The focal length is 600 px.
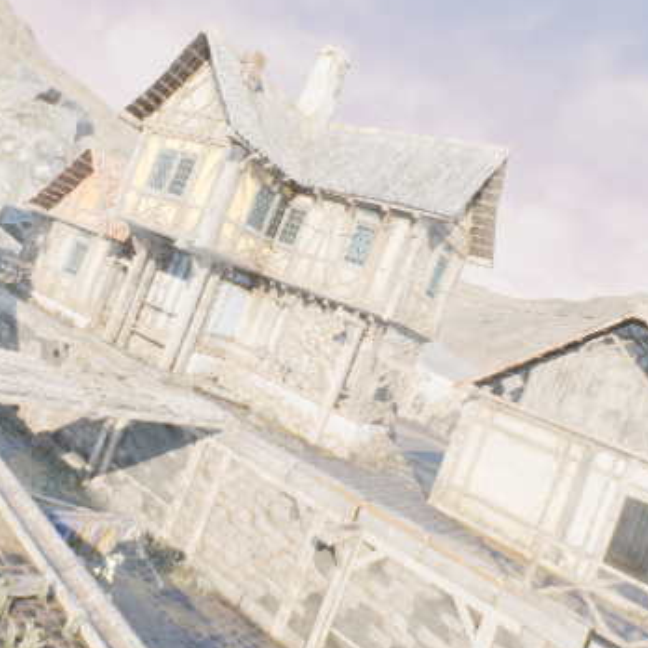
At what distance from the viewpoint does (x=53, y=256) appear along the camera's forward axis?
21864mm

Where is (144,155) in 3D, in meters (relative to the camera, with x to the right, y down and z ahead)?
(-5.67, -5.31, 17.77)

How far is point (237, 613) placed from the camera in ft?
43.4

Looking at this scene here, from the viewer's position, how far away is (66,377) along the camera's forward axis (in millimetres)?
12696

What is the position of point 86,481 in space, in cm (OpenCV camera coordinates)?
(-643, 418, 1566)

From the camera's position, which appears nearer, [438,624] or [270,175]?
[438,624]

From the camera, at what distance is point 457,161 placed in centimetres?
1804

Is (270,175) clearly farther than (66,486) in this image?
Yes

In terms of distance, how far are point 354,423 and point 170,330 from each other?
21.4 feet

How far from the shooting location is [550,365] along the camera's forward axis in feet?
49.1

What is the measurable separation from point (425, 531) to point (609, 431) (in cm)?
498

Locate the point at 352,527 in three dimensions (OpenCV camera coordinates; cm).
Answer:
(48, 394, 1213)

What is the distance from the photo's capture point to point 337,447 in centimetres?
1699

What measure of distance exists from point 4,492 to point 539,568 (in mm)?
11442

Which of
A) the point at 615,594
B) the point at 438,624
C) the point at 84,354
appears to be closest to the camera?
the point at 438,624

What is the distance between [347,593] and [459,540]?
2.63 m

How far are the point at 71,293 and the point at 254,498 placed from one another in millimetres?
11593

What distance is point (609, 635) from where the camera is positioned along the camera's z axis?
1067cm

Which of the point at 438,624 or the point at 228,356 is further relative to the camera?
the point at 228,356

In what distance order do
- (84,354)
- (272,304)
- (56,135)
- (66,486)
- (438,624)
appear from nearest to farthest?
(438,624) → (66,486) → (84,354) → (272,304) → (56,135)

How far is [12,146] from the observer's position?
159ft

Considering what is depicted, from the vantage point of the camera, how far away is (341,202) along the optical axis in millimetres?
17899

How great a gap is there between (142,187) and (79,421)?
7257mm
